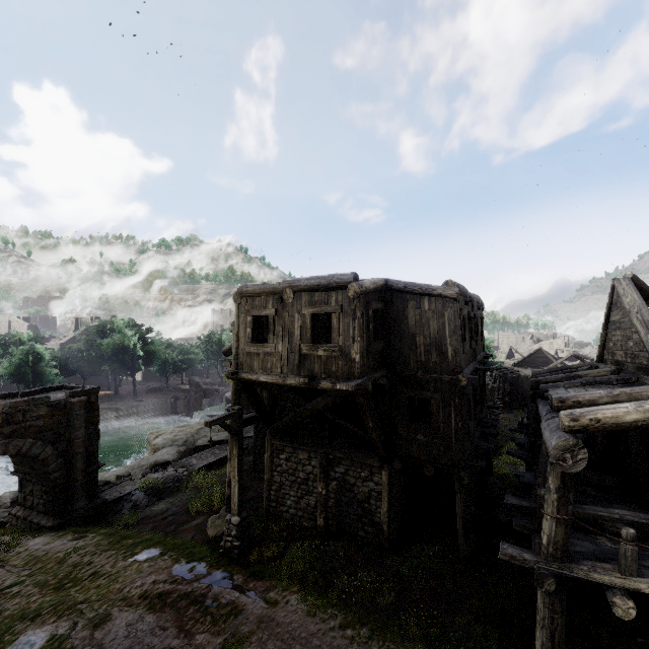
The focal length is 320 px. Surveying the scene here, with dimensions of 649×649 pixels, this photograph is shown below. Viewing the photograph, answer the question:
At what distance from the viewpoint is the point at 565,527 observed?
19.4ft

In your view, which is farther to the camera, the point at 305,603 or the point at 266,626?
the point at 305,603

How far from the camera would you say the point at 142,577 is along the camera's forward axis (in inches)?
379

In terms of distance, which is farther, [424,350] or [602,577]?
[424,350]

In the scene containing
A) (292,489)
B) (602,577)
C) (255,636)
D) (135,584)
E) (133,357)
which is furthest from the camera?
(133,357)

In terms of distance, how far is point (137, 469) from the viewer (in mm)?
23125

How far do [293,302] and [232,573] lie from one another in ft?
26.9

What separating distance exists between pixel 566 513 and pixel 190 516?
13.6 metres

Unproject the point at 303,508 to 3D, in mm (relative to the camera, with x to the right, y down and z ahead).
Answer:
(-774, 6851, 12078)

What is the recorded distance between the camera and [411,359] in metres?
10.5

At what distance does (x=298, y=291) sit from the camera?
396 inches

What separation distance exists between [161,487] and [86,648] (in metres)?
10.9

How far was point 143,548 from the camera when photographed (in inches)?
440

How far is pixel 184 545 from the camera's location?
11.2 m

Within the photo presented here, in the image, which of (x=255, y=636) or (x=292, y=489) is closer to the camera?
(x=255, y=636)

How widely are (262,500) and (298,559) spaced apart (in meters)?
4.74

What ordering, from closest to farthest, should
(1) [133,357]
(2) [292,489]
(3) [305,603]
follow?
(3) [305,603]
(2) [292,489]
(1) [133,357]

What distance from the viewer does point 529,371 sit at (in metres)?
48.4

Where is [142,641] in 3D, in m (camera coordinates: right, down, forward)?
(-4.17, 7.25, 7.43)

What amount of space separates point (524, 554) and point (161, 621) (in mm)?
8528

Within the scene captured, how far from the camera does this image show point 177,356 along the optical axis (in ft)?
203

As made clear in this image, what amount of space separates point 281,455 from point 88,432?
386 inches

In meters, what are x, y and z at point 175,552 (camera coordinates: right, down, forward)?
(-4.94, 7.57, 10.79)
